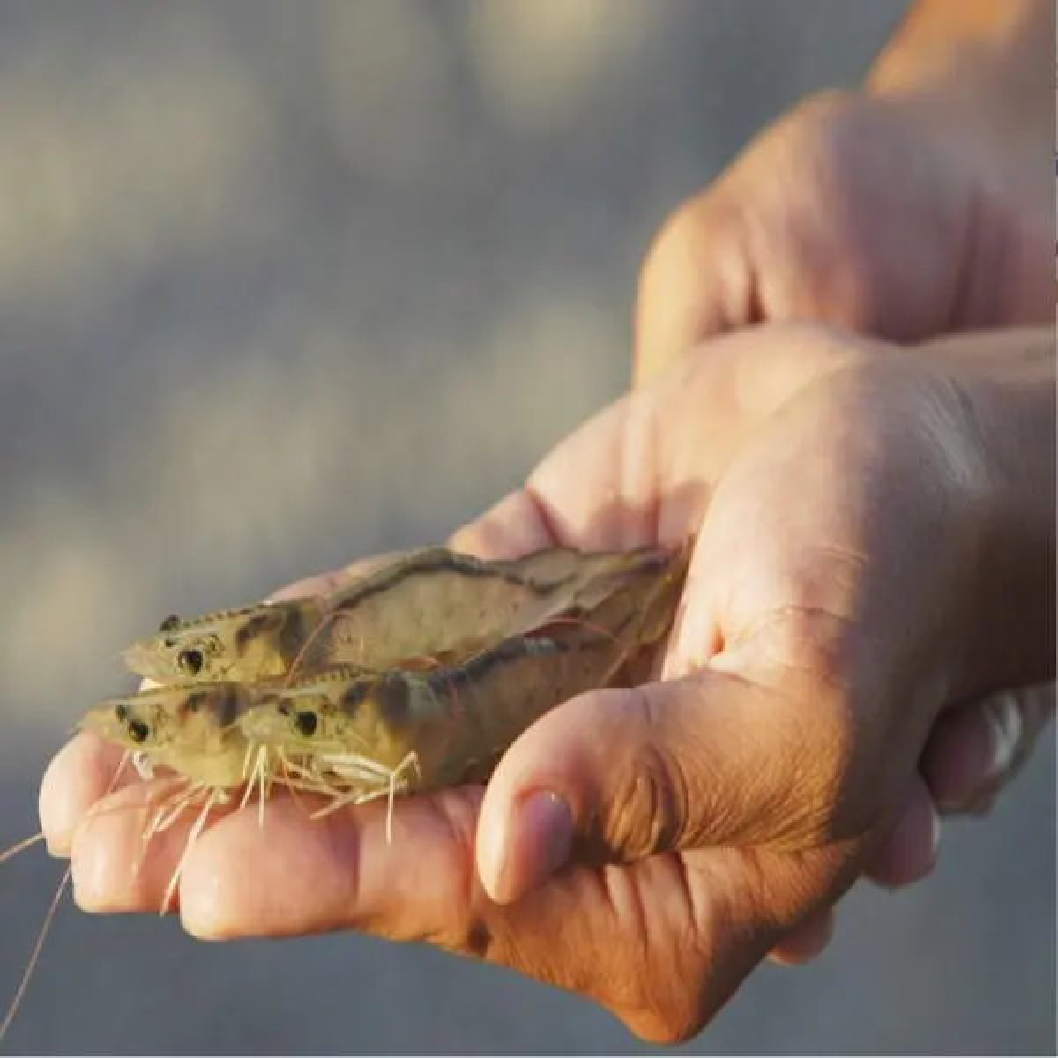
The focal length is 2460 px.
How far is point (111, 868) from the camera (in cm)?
32.3
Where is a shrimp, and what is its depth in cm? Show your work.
Pixel: (379, 616)
Edges: (131, 663), (660, 552)
Span in the image = sqrt((660 - 131)^2 + (663 - 552)^2) = 541 px
Physical span: about 8.5 cm
Depth = focal length * physical span / span in the image = 2460 * 8.5 / 541 = 38.7 cm
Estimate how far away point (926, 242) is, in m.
0.48
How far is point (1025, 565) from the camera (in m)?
0.39
